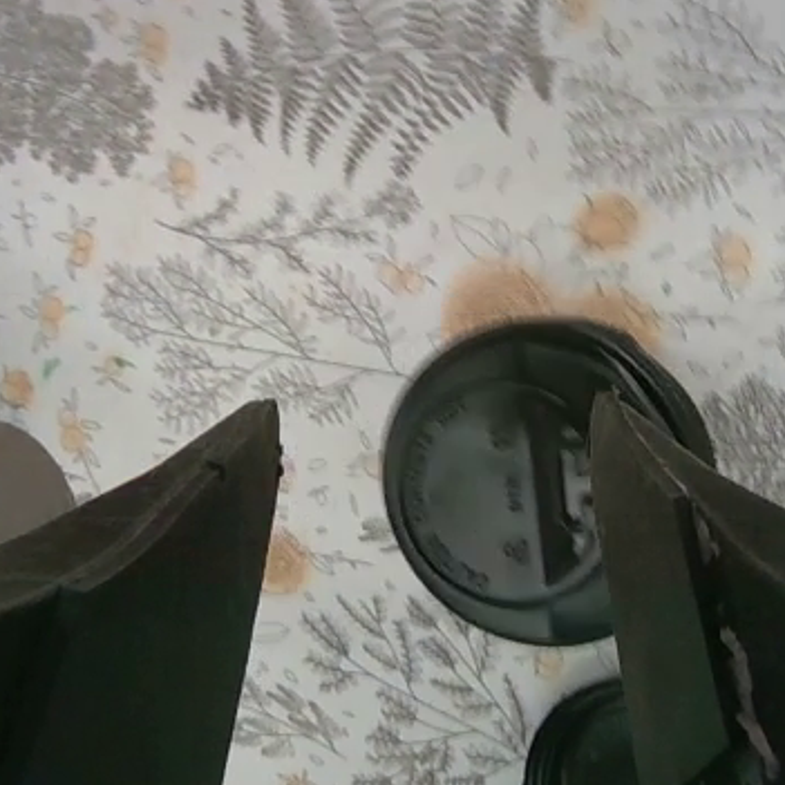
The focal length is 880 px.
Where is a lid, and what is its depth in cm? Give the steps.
Pixel: (488, 441)
Endpoints: (452, 609), (612, 332)
Size in pixels = √((612 - 452)² + (609 - 332)²) = 320 px
Actual size ≈ 8.6 cm
Depth = focal length × actual size / size in pixels = 880 × 8.6 / 320 = 23.6 cm
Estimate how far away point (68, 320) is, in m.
0.401
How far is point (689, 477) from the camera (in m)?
0.107
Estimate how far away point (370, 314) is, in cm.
35.1
